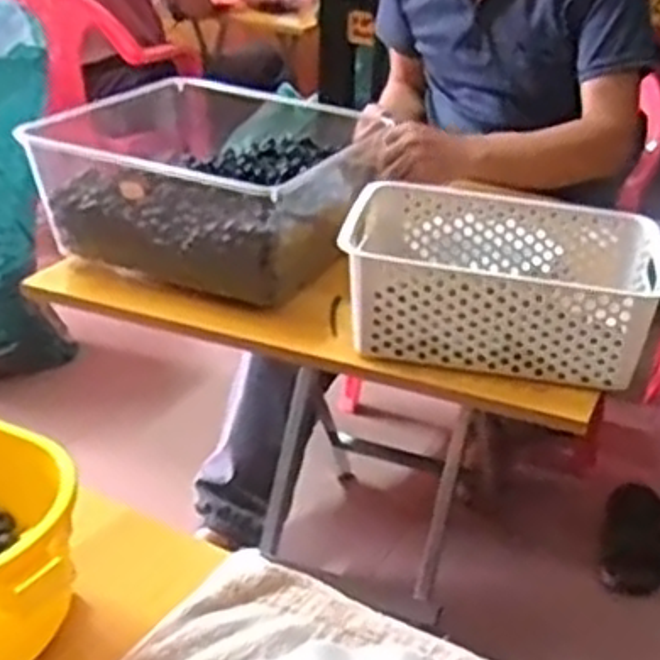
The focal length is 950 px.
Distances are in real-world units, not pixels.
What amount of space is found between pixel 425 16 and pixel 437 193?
56.8 centimetres

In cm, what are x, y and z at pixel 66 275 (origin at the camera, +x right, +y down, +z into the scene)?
(-27.6, -5.5, 107.6)

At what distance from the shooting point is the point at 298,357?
37.16 inches

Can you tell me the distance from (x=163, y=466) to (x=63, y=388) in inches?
9.55

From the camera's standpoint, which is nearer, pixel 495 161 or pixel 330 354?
pixel 330 354

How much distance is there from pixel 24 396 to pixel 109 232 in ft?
3.052

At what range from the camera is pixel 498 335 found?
34.25 inches

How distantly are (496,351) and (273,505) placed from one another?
551mm

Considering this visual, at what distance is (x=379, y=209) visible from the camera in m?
1.048

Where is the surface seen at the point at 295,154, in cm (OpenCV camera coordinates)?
(-3.7, -20.5, 116.7)

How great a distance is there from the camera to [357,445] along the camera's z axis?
5.127 ft

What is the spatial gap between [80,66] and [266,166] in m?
1.008

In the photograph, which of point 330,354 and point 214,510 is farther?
point 214,510

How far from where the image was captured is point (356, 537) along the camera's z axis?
1480 mm

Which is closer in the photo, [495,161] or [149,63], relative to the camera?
[495,161]

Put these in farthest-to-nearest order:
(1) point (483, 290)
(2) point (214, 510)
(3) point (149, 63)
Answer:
(3) point (149, 63) > (2) point (214, 510) > (1) point (483, 290)

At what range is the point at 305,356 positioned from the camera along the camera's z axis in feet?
3.076

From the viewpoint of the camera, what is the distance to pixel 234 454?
1.341m

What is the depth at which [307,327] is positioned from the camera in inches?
39.58

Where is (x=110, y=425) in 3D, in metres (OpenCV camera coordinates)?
(-0.422, 0.192, 1.932)

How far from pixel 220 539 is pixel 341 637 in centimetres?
74.8

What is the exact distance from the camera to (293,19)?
2.579 meters

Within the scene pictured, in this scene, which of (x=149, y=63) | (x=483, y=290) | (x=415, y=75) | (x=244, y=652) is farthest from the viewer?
(x=149, y=63)
